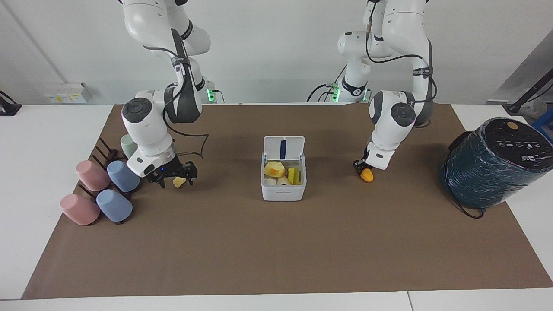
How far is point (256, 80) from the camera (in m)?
1.910
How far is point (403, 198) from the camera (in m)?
0.968
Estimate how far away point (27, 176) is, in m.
0.989
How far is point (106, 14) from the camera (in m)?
1.481
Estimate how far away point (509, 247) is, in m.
0.884
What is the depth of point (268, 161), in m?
0.957
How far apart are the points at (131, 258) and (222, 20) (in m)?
1.328
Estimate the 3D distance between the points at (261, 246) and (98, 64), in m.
1.683
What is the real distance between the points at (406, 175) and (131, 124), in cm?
94.7
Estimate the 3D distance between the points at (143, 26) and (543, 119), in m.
2.862
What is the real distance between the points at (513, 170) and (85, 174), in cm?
131.9
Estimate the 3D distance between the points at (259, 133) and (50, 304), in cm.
85.9
